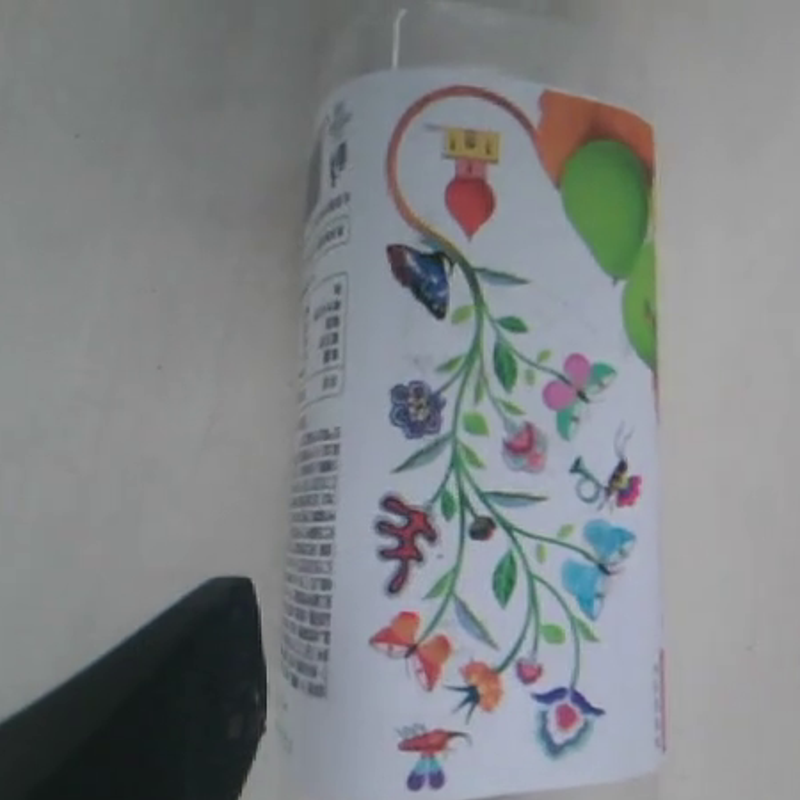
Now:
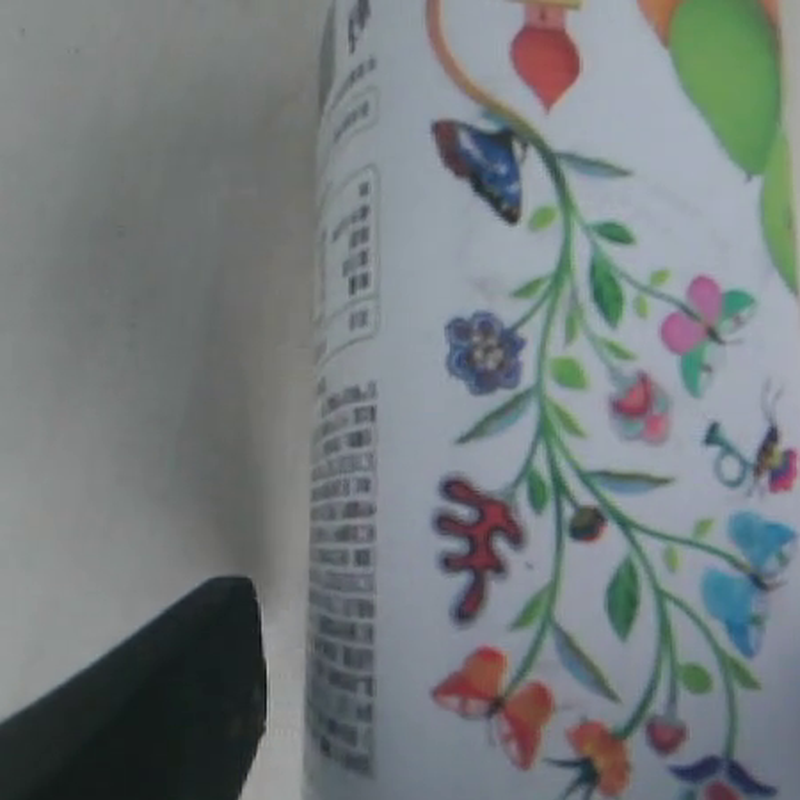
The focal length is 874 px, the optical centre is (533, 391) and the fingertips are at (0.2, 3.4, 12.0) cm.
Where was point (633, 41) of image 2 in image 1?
[535, 186]
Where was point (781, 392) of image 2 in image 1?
[630, 435]
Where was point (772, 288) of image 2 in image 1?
[629, 362]
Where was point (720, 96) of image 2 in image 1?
[597, 224]
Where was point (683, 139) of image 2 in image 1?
[567, 256]
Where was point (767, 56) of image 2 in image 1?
[636, 194]
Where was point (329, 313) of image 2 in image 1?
[309, 372]
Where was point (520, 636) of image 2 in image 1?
[431, 603]
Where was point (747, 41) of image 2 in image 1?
[622, 184]
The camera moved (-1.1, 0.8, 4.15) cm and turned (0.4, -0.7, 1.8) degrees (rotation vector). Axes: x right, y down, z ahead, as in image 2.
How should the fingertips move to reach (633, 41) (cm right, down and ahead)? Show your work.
Match in image 1: (535, 186)
Lens distortion: small
Without the rotation = (535, 186) rotated by (-0.4, 0.7, -1.8) degrees = (539, 192)
Shift in y = 192 - 41 = 151 px
Pixels from centre = 192 - 391 = -199 px
Depth = (focal length * move down - pixels from centre * move ahead) / shift = (874 * 0.8 - (-199) * 4.15) / 151 = (699.2 - (-825.85)) / 151 = 1525.05 / 151 = 10.1 cm
Right of the camera = (x - centre x) * depth / focal length = (633 - 533) * 10.1 / 874 = 1.2 cm
Down from the camera = (y - centre y) * depth / focal length = (41 - 391) * 10.1 / 874 = -4.0 cm
Offset = (right, down, depth) - fingertips = (1.2, -4.0, 10.1) - (0.2, 3.4, 12.0) = (1.0, -7.4, -1.9) cm
Between the fingers? no
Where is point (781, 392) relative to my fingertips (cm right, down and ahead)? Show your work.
Match in image 1: (630, 435)
Lens distortion: small
Without the rotation = (630, 435) rotated by (-0.4, 0.7, -1.8) degrees = (642, 438)
Shift in x = 642 - 781 = -139 px
Pixels from centre = 642 - 533 = 109 px
Depth = (focal length * move right - pixels from centre * move ahead) / shift = (874 * (-1.1) - 109 * 4.15) / (-139) = (-961.4 - 452.35) / (-139) = -1413.75 / (-139) = 10.2 cm
Right of the camera = (x - centre x) * depth / focal length = (781 - 533) * 10.2 / 874 = 2.9 cm
Down from the camera = (y - centre y) * depth / focal length = (392 - 391) * 10.2 / 874 = 0.0 cm
Offset = (right, down, depth) - fingertips = (2.9, 0.0, 10.2) - (0.2, 3.4, 12.0) = (2.7, -3.4, -1.8) cm
Between the fingers? no
